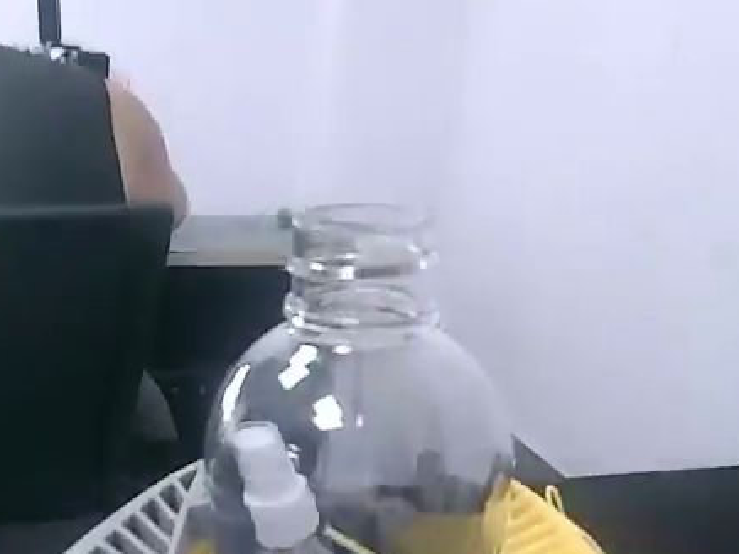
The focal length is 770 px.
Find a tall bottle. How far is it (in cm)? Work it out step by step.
Location: (360, 441)
Edge pixels: (208, 479), (507, 479)
Span in pixels = 507 - 208 = 299 px
Actual span ~ 4.3 cm
Distance = focal length * actual span / span in pixels = 770 * 4.3 / 299 = 11.1 cm
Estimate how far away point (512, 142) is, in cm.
139.5
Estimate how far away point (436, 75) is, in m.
1.644
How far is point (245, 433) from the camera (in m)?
0.106
